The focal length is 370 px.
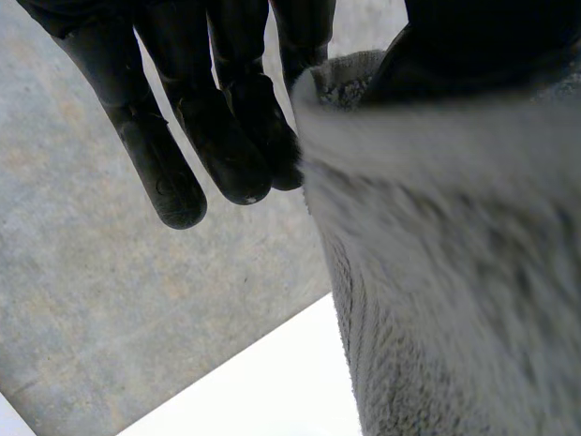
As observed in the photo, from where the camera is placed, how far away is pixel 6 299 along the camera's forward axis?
0.494m

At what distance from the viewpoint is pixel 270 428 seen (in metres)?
0.430

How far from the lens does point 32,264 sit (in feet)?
1.644

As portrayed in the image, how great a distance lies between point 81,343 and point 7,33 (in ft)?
1.403

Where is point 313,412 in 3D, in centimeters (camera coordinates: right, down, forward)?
(2.6, 22.4, 42.0)

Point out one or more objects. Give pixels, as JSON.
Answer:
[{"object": "towel", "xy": [458, 256]}]

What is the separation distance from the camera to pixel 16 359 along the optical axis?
0.504 meters

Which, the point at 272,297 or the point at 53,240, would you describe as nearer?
the point at 53,240

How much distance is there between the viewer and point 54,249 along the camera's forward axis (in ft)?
1.668

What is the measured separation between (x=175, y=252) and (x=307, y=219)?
222 mm

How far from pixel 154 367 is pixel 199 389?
0.078 meters

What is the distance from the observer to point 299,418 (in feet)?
1.378

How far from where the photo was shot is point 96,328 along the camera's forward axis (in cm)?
53.4

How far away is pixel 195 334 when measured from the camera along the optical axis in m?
0.582

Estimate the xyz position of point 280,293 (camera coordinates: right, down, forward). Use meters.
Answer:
(-0.017, 0.129, 0.624)

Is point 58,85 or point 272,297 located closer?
point 58,85

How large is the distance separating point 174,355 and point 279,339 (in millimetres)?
167
